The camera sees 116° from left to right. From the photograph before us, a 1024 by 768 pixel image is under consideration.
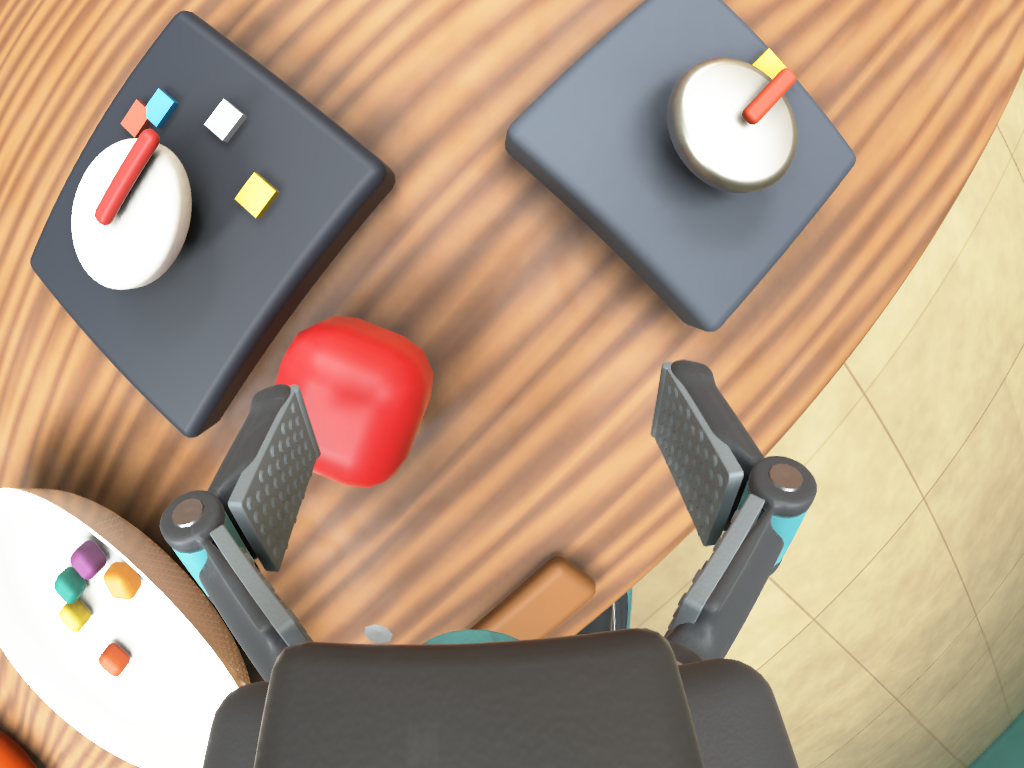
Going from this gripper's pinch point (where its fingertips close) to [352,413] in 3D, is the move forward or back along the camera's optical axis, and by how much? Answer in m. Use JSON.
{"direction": "forward", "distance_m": 0.020}

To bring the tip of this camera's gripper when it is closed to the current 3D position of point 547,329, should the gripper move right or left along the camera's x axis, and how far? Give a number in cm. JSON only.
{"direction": "right", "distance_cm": 2.3}

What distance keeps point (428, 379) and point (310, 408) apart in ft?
0.143

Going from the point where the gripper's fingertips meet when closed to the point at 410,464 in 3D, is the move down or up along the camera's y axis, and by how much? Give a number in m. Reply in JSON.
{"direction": "down", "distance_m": 0.029}

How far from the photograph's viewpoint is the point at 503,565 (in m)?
0.236

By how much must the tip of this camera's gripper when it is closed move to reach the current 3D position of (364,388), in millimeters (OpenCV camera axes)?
(-39, -5, 20)

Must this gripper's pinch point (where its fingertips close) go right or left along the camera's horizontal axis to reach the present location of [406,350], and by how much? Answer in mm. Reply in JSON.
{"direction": "left", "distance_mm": 29}

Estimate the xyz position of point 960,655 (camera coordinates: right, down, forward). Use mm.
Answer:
(2032, 1230, 1412)

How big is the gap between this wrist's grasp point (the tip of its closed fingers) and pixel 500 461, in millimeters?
91

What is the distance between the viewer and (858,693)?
4.466ft

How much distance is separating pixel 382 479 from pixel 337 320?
5.9 cm

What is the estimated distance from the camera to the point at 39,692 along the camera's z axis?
0.632 feet

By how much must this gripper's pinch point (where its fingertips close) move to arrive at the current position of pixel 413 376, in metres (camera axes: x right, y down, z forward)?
(-0.024, -0.009, 0.029)

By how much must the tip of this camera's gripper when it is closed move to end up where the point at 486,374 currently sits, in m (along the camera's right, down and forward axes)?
(-0.003, -0.011, 0.076)

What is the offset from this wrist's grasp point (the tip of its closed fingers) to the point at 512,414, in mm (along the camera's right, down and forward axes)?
(8, 6, 81)

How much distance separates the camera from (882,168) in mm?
196

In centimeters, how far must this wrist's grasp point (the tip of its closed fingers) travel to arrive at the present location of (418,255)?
9.1

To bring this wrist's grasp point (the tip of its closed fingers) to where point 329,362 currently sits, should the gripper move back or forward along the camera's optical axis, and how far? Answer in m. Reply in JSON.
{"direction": "forward", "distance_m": 0.018}

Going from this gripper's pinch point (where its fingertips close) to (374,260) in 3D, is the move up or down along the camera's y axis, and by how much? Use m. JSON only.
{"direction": "up", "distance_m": 0.057}

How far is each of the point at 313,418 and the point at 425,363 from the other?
0.155 ft
